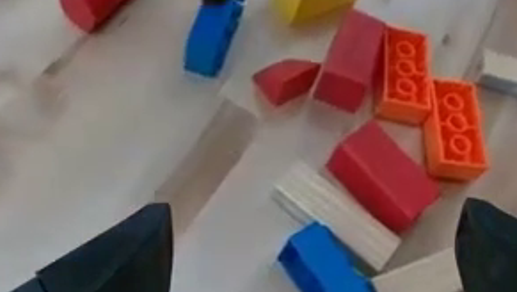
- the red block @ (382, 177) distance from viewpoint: 13.0 in
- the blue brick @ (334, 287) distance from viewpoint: 11.4 in
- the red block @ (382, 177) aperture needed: 1.6 in
